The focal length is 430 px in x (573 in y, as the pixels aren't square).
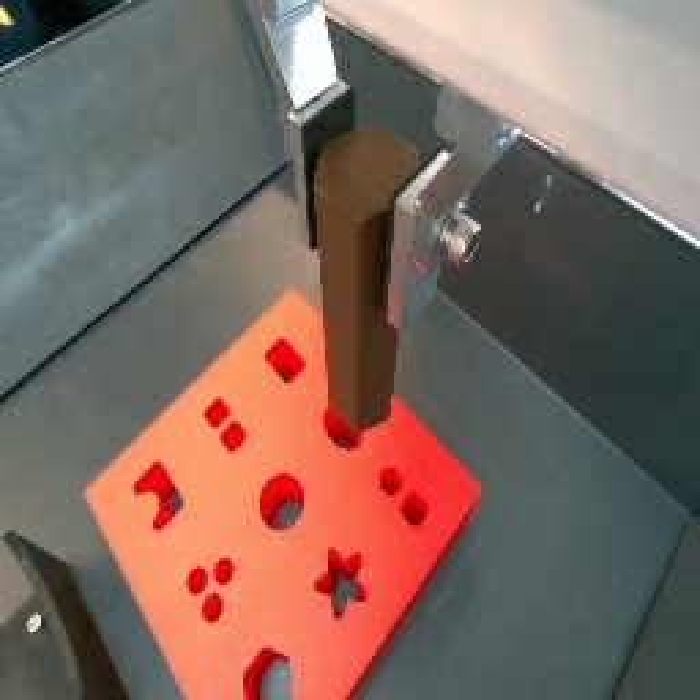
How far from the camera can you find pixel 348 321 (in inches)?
5.86

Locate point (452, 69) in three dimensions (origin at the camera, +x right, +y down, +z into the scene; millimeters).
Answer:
(20, -38, 77)

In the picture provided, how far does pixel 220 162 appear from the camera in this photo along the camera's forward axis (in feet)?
1.752

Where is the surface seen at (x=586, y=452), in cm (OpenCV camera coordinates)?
(22.8, 7.2, 39.6)

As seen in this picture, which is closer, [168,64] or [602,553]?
[602,553]

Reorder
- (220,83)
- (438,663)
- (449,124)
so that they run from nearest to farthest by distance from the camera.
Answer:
(449,124) < (438,663) < (220,83)

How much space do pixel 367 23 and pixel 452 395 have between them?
0.368 meters

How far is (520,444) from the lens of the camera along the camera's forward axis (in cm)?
40.2

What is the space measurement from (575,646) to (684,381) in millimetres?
173

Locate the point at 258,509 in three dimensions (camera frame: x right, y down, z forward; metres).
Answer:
(-0.066, 0.094, 0.334)

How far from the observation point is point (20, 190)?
0.437m

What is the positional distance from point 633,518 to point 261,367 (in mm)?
343

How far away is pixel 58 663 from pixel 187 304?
0.275 metres

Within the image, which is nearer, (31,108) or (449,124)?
(449,124)

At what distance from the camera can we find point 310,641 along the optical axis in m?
0.293

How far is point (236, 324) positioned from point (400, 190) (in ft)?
1.236

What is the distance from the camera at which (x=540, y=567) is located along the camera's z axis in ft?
1.163

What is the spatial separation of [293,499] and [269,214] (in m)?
0.288

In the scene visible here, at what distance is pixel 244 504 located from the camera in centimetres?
33.6

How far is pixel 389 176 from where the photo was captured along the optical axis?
0.416 ft

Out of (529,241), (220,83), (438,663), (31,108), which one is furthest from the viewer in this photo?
(220,83)

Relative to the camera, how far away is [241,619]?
300 mm

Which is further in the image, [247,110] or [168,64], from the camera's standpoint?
[247,110]
